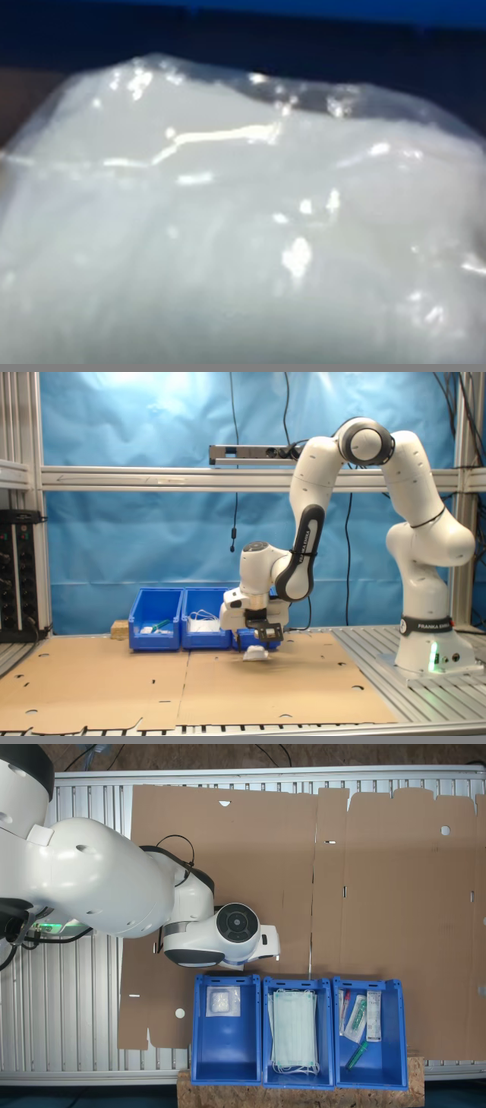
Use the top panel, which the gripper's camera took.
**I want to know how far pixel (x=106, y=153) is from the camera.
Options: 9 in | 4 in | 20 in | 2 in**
4 in

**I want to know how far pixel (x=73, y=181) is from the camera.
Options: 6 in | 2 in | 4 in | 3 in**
4 in

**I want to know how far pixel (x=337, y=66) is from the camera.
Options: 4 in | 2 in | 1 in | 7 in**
7 in

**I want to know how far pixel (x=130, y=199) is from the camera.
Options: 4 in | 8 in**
4 in

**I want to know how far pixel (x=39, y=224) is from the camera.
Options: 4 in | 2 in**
4 in

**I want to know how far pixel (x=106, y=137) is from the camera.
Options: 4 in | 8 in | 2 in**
4 in

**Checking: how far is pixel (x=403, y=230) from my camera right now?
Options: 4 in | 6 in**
4 in

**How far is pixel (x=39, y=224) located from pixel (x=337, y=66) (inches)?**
3 in.

